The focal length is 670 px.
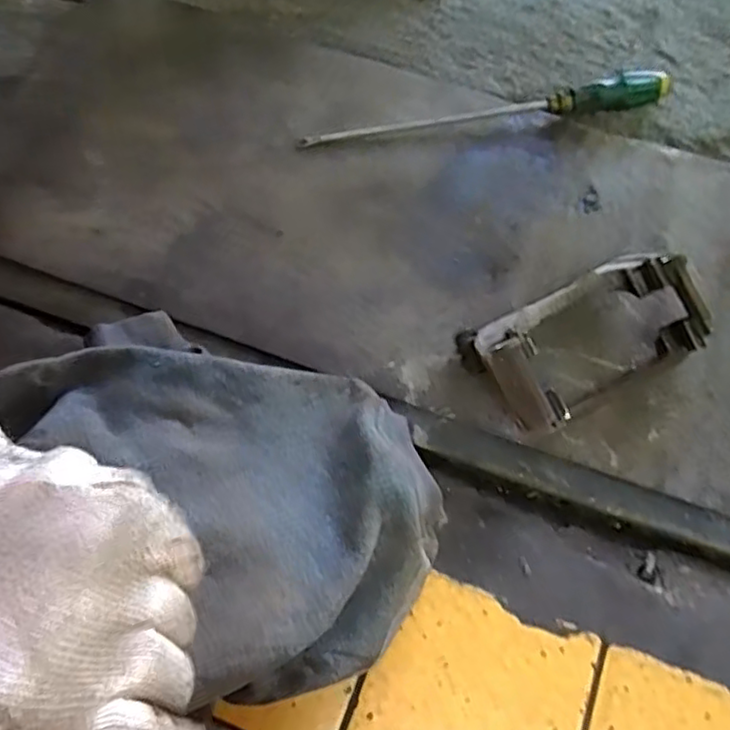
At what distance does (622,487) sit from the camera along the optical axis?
1.819 ft

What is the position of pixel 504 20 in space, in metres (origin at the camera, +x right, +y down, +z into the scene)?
(0.156, -0.384, 0.749)

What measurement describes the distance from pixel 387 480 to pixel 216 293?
0.880 feet

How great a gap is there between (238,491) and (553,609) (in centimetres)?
24.7

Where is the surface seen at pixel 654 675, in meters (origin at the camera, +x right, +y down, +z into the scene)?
(0.204, 0.219, 0.473)

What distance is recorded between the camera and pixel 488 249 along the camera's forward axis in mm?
639

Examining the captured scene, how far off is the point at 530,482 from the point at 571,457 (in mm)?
40

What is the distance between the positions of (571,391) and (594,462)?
64mm

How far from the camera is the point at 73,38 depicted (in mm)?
738

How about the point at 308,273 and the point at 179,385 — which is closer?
the point at 179,385

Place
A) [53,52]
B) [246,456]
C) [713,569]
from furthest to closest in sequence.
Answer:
[53,52] > [713,569] > [246,456]

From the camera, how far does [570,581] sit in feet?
1.660

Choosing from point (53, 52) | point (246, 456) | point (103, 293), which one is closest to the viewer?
point (246, 456)

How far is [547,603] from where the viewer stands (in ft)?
1.631

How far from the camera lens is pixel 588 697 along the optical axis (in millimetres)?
471

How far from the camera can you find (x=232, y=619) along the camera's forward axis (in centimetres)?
40.7

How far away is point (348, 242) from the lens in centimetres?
63.5

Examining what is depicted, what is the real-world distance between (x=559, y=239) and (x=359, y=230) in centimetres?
19.2

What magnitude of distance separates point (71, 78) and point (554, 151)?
514 millimetres

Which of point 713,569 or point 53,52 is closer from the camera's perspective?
point 713,569

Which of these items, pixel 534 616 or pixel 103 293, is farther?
pixel 103 293

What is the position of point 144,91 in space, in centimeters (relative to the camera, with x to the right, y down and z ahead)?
(-23.2, -28.8, 70.7)

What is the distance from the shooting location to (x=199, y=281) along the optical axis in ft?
2.036
